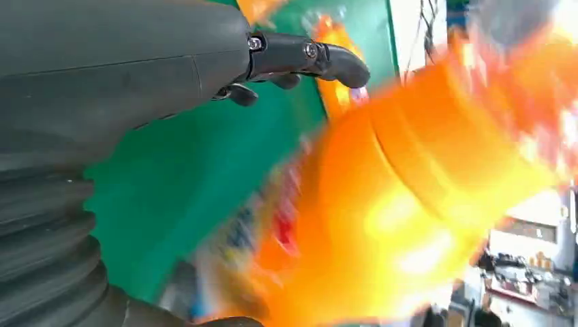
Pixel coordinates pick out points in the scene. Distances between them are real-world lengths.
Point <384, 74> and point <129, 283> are 61.2 cm apart.
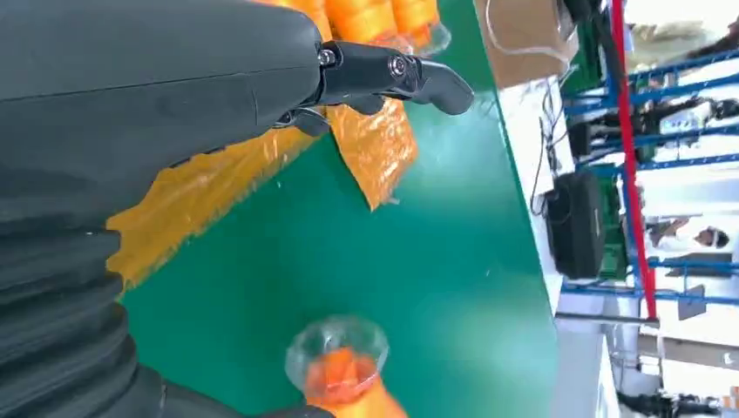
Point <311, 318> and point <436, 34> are 32.3 cm apart.
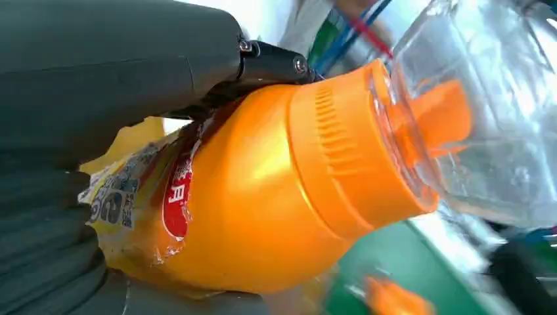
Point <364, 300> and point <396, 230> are 23.2 cm apart.
